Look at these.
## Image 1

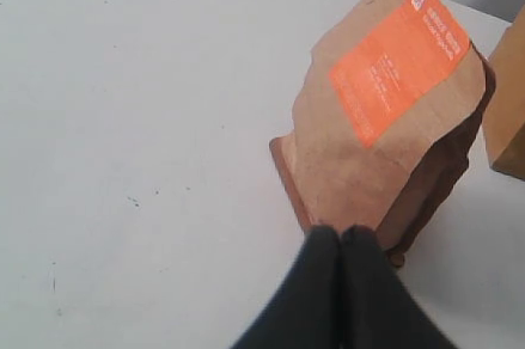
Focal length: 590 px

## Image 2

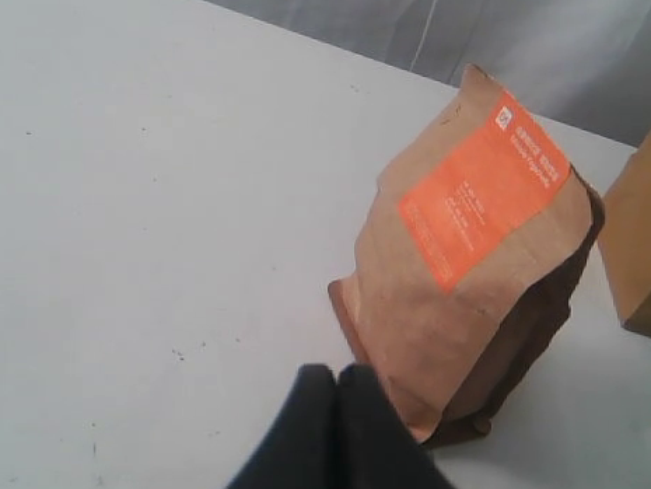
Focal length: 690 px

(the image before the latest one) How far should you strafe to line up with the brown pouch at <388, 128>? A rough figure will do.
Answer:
0.03 m right
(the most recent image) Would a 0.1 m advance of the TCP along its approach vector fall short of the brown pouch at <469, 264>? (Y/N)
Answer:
Y
